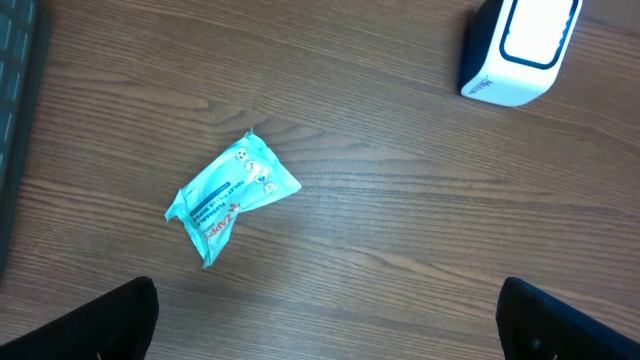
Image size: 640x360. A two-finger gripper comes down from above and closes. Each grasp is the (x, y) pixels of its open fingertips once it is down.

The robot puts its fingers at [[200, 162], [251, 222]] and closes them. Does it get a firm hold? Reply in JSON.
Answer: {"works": true}

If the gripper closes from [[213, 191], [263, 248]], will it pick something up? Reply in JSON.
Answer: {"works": false, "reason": "finger_hits_object"}

